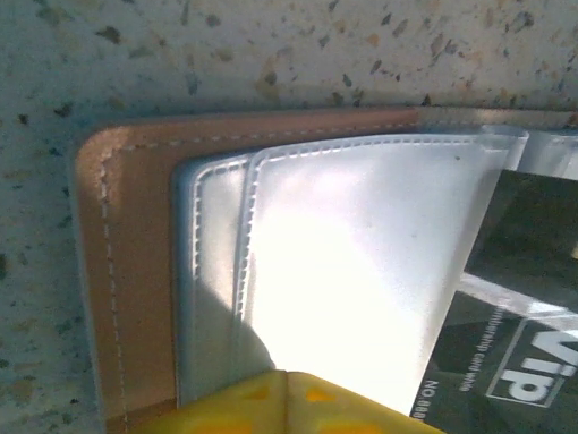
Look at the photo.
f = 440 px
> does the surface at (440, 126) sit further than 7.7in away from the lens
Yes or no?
No
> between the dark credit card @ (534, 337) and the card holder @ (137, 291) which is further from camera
The dark credit card sits farther back.
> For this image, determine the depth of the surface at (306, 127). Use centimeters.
Maybe 6.9cm.
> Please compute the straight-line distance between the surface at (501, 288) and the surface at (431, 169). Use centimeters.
It comes to 3.7cm.
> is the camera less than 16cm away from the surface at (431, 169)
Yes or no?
Yes
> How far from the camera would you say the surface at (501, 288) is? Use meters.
Somewhere near 0.099m.
